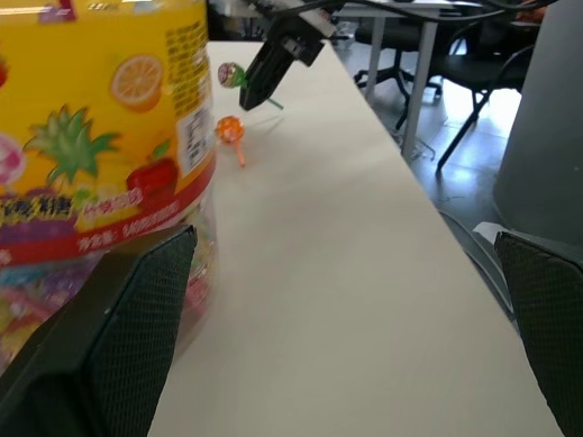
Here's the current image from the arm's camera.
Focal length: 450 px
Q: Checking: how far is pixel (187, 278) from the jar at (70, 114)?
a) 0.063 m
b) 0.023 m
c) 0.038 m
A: a) 0.063 m
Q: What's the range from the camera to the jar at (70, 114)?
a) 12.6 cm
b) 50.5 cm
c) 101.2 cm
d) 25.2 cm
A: a) 12.6 cm
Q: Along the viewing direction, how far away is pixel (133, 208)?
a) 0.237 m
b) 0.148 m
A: b) 0.148 m
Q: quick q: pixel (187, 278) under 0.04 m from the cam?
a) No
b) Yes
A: a) No
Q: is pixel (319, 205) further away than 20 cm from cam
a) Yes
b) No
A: a) Yes
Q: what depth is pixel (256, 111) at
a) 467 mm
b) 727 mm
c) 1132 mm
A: a) 467 mm
